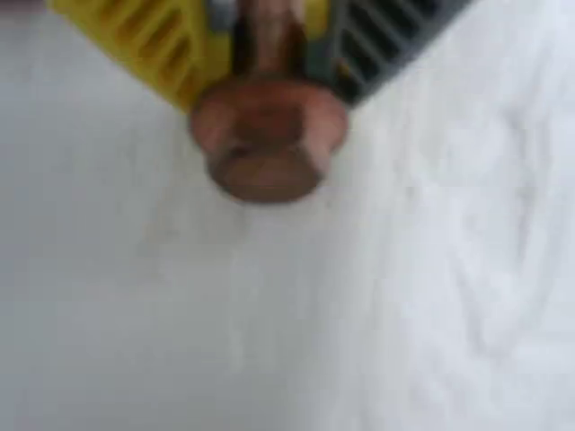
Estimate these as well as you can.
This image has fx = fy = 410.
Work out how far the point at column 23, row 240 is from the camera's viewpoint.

The camera is 12.6 cm from the point at column 23, row 240.

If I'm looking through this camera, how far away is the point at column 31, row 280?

Estimated at 13.0 cm.

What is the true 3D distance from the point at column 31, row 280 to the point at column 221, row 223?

6.4 cm or so.

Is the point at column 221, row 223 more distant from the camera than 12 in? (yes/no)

no

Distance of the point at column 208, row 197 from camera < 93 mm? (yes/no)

no

